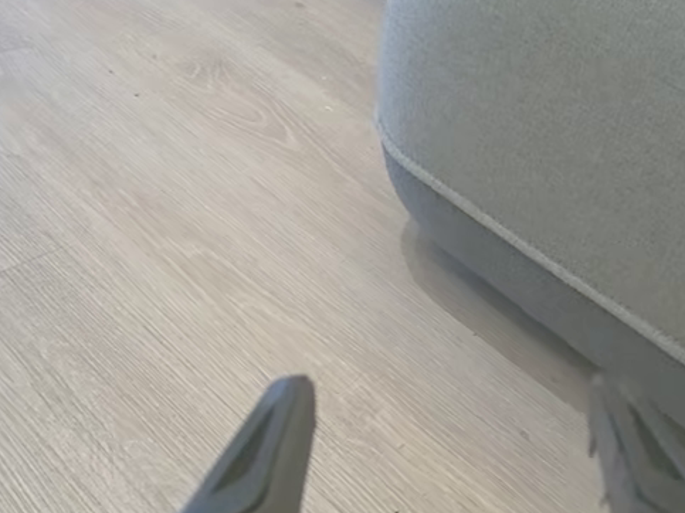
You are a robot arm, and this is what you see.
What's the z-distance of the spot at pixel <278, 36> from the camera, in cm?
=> About 93.6 centimetres.
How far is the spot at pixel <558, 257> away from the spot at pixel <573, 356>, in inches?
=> About 5.6 inches.
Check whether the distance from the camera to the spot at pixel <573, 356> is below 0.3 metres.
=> Nope.
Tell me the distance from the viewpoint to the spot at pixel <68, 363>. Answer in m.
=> About 0.523 metres.
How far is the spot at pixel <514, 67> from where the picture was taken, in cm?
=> About 44.3 centimetres.
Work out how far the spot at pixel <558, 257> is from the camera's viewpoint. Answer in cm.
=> About 46.8 centimetres.
